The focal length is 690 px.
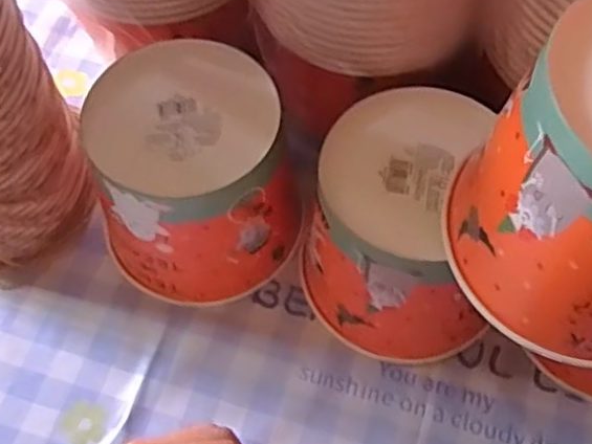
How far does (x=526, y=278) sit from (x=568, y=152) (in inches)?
3.23

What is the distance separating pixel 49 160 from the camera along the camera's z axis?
51.8cm

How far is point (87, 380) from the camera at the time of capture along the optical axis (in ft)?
1.675

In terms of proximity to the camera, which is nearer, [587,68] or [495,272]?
[587,68]

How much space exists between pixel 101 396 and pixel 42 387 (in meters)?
0.044

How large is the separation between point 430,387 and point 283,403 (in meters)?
0.108

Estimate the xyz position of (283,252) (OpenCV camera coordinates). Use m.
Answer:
(-0.010, 0.025, 0.551)

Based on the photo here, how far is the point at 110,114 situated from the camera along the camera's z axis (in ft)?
1.532

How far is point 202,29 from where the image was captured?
20.59 inches

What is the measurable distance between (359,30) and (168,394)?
0.288 m

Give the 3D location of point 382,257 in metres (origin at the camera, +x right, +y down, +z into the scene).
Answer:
(0.053, 0.021, 0.421)

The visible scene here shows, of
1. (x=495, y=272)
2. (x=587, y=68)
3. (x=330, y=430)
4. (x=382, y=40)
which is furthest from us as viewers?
(x=330, y=430)

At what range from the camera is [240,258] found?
505 mm

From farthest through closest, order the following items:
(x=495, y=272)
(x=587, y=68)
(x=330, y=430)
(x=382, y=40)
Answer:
(x=330, y=430) > (x=382, y=40) > (x=495, y=272) > (x=587, y=68)

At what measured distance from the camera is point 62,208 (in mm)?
563

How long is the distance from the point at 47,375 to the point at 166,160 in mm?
192

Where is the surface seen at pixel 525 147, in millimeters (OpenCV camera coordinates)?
(104, -34, 312)

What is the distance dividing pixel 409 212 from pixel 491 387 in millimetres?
166

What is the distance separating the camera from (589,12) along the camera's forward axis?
0.312 meters

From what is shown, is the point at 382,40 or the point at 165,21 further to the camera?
the point at 165,21

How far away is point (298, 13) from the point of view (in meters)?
0.440

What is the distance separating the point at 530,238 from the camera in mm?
326

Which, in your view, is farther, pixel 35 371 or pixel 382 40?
pixel 35 371
